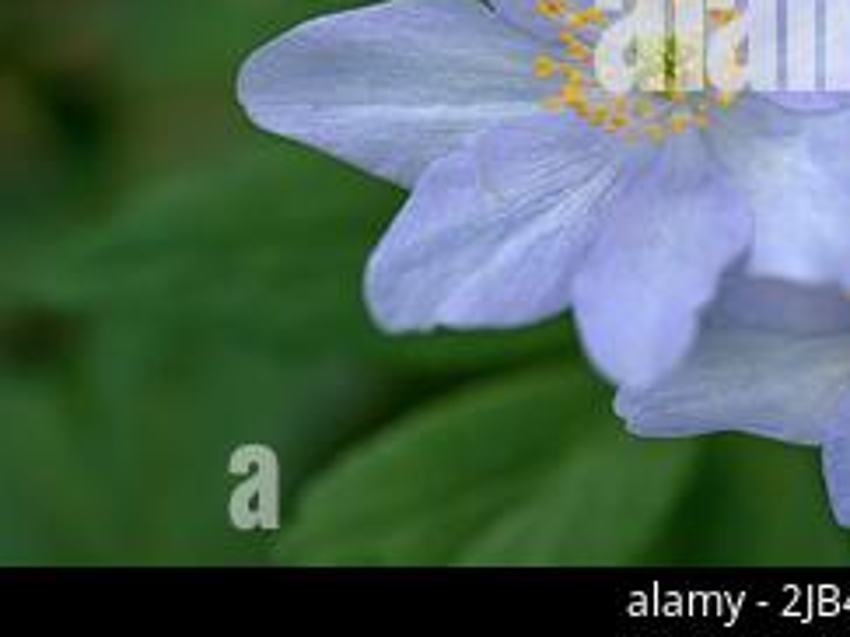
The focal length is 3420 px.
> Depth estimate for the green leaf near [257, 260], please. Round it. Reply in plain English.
Estimated at 8 inches.
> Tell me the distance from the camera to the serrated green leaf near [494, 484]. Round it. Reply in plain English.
It's about 8 inches away.
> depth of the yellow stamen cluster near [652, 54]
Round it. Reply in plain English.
It's about 7 inches away.
